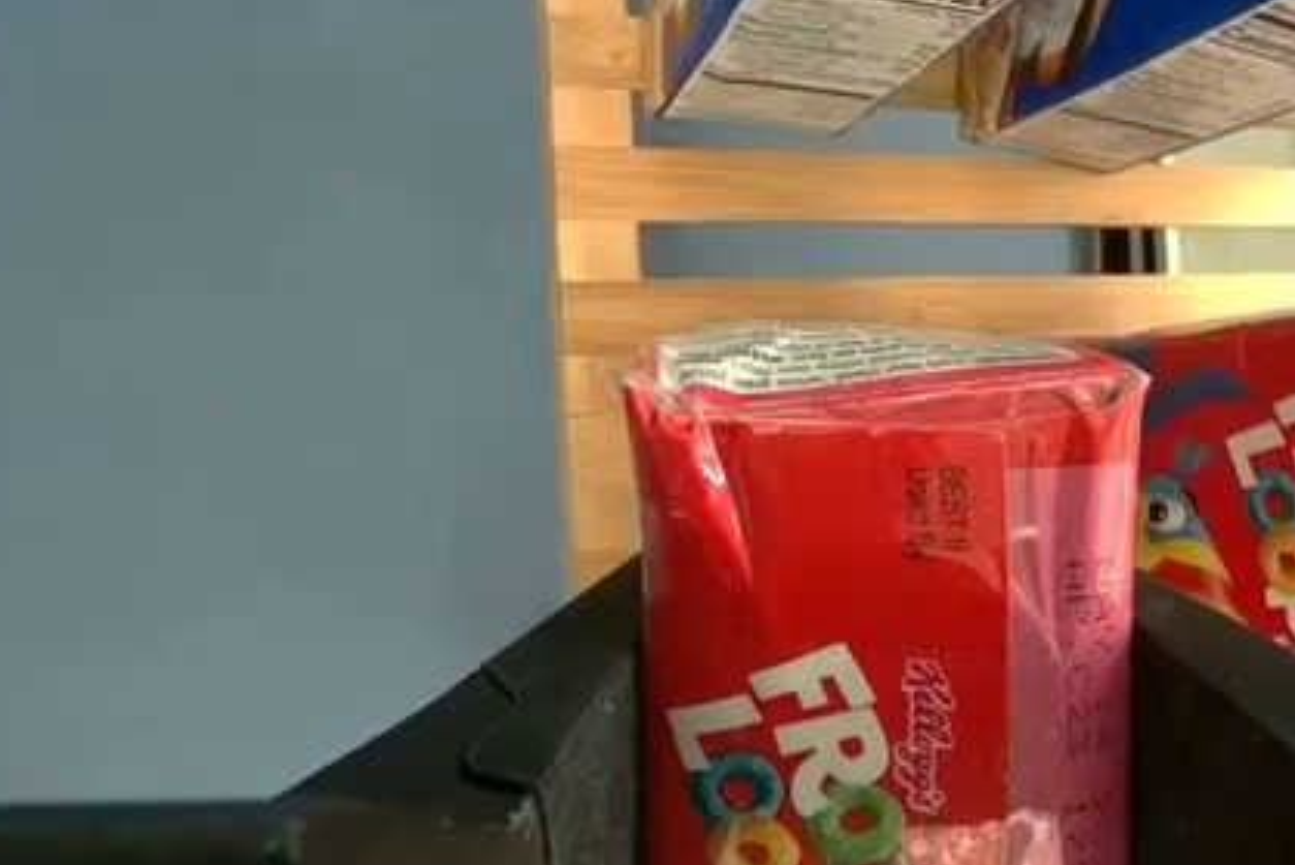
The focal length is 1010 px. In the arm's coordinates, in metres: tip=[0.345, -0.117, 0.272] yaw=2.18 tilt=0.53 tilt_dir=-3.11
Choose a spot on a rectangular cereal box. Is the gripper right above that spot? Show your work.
Rectangular cereal box: at (878, 646)
Going straight down, the gripper lands at: (894, 595)
Gap right in the image ≈ -0.011 m
Gap up in the image ≈ -0.002 m
Image right, in the arm's axes = (cos(yaw), sin(yaw)) = (cos(2.18), sin(2.18)) = (-0.572, 0.820)
Image up, in the arm's axes = (-sin(yaw), cos(yaw)) = (-0.820, -0.572)
Move = gap right * image right + gap up * image up = -0.011 * (-0.572, 0.820) + (-0.002) * (-0.820, -0.572) = (0.008, -0.008) m
Target = tip + move = (0.345, -0.117) + (0.008, -0.008) = (0.353, -0.125) m
Length of the move = sqrt(0.008^2 + (-0.008)^2) = 0.011 m
Lined up (within 0.02 m)? 0.011 < 0.02, so yes
